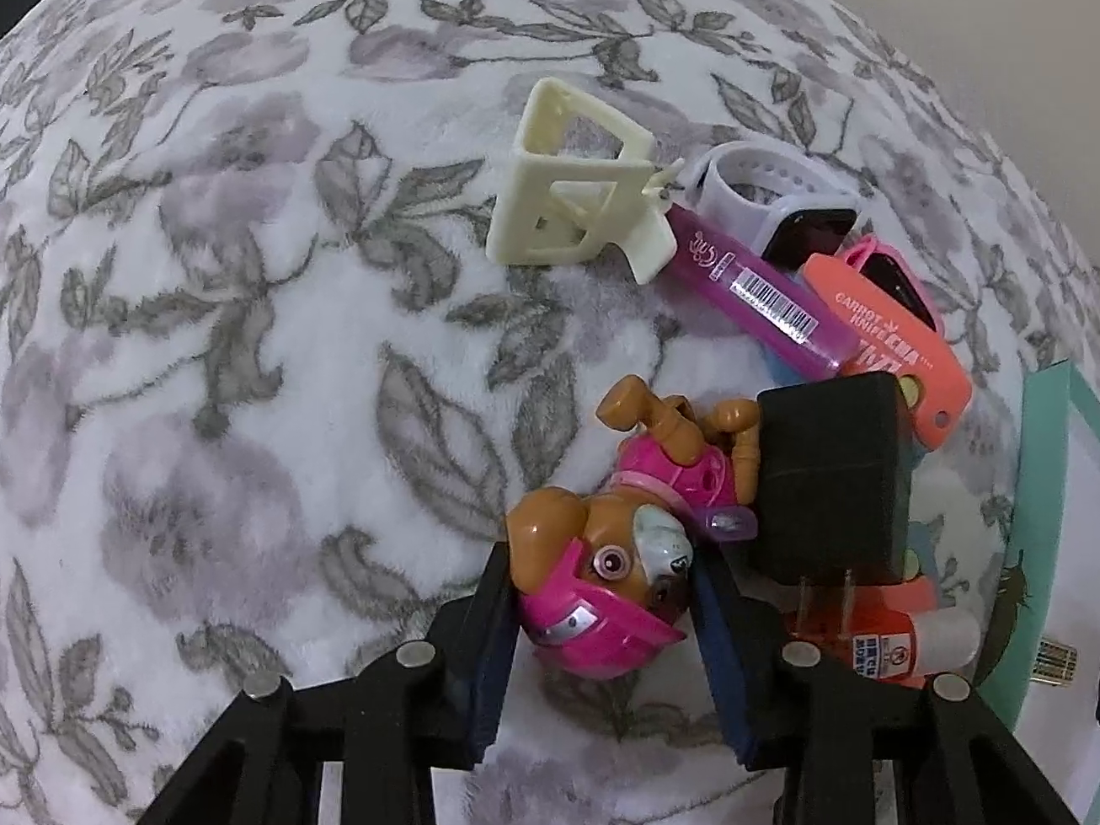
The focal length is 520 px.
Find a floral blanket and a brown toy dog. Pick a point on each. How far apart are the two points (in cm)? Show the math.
Floral blanket: at (246, 404), depth ≈ 11.8 cm
Brown toy dog: at (686, 468), depth ≈ 11.8 cm
Difference in the image plane ≈ 11.8 cm
Depth difference = 11.8 - 11.8 = 0.0 cm
Straight-line distance = sqrt(difference in the image plane^2 + depth difference^2) = sqrt(11.8^2 + 0.0^2) = 11.8 cm
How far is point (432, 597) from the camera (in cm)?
12.1
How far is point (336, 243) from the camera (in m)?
0.13
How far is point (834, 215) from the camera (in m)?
0.15
